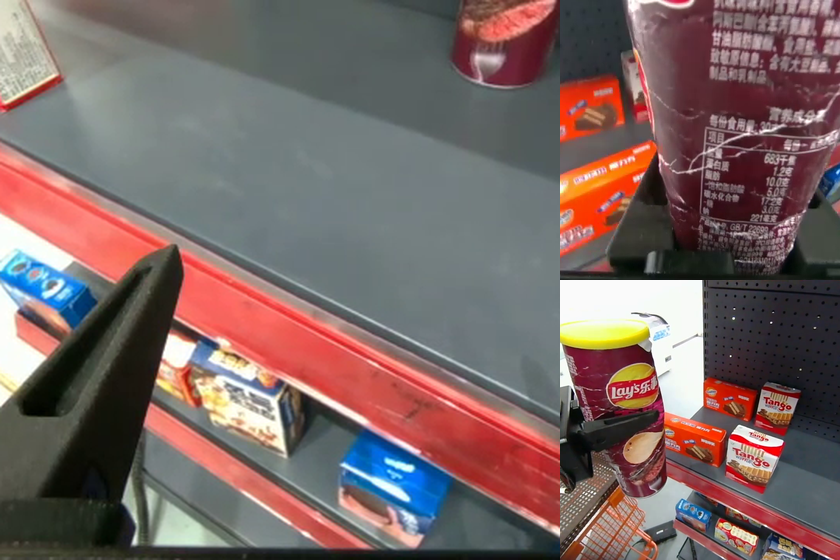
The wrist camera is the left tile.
- Find the distance between the can at x=506, y=36 and the surface at x=358, y=333. Report lengths in cm.
- 23.8 cm
- Looking at this photo, what's the depth of the can at x=506, y=36? Report lengths in cm.
- 33.1 cm
- Nearer to camera: the surface at x=291, y=498, or the surface at x=289, y=266?
- the surface at x=289, y=266
